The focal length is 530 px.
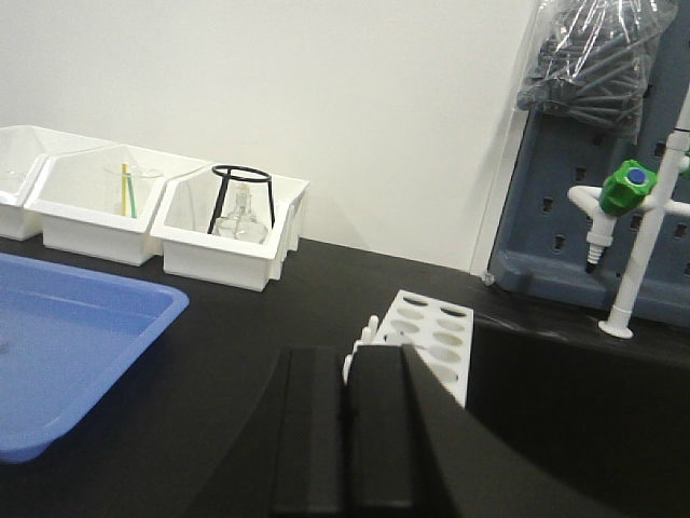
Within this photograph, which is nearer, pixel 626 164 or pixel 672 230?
pixel 626 164

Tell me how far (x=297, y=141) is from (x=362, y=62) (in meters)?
0.164

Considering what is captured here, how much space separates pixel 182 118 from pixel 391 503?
0.895m

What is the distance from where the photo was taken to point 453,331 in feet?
1.375

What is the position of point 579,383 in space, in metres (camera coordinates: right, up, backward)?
(0.297, -0.172, -0.673)

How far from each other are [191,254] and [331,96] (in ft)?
1.187

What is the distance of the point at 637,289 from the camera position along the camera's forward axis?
2.357 feet

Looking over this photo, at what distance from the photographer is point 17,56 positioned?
0.895 meters

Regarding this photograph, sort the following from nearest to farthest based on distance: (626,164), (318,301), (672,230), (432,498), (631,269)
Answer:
(432,498) → (626,164) → (318,301) → (631,269) → (672,230)

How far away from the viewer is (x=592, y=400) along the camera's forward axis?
649 mm

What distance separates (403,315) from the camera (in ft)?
1.423

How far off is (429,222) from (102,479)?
2.132 feet

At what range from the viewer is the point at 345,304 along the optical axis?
673 millimetres

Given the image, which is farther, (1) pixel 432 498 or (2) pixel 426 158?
(2) pixel 426 158

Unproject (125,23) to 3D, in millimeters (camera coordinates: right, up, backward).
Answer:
(-345, 356, -860)

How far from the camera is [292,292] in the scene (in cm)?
68.1

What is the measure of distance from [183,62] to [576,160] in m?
0.633

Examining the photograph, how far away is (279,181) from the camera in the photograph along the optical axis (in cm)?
83.4

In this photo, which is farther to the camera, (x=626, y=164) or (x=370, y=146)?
(x=370, y=146)

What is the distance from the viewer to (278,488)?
72 millimetres

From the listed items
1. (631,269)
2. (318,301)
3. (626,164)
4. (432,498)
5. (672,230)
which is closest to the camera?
(432,498)

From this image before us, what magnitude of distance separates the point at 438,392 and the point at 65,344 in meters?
0.467

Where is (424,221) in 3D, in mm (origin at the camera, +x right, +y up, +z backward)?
(137, 40, -889)
